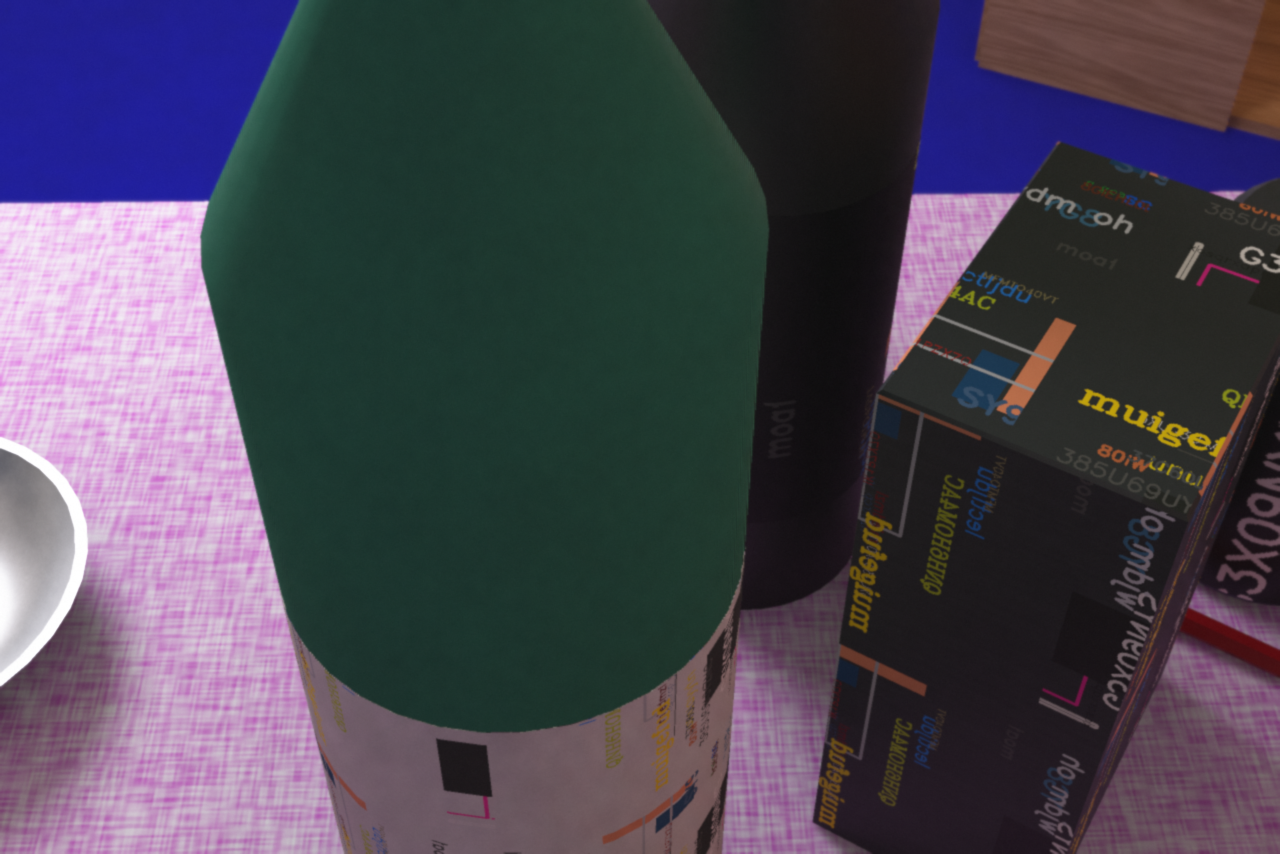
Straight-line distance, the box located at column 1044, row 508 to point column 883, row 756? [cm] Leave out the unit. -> 10.9
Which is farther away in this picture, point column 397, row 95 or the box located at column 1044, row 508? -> box located at column 1044, row 508
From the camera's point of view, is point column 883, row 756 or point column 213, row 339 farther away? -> point column 213, row 339
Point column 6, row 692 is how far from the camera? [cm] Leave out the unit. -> 48.1
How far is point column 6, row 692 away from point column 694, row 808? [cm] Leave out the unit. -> 23.6
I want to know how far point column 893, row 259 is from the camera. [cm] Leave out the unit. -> 42.7
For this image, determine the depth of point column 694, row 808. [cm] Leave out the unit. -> 34.3
